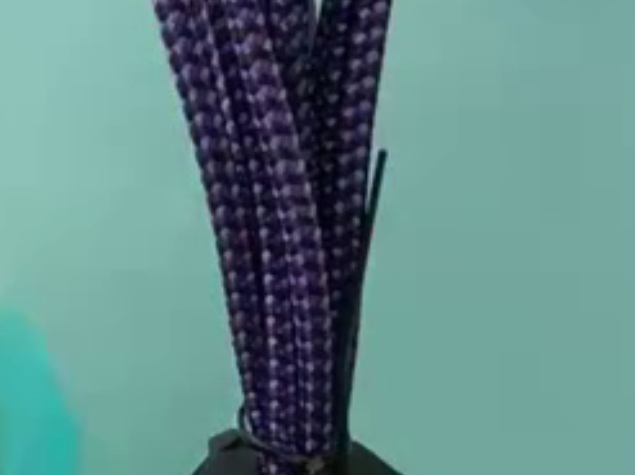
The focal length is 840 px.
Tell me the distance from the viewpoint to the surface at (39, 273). Maybe 34.0 cm.
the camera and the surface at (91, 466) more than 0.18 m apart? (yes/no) yes
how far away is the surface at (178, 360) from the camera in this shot The surface at (178, 360) sits about 31.5 cm away.
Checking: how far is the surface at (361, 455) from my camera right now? Somewhere near 9.8 cm.
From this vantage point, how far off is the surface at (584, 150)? Depth: 35.1 cm.
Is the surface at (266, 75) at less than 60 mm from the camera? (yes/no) no
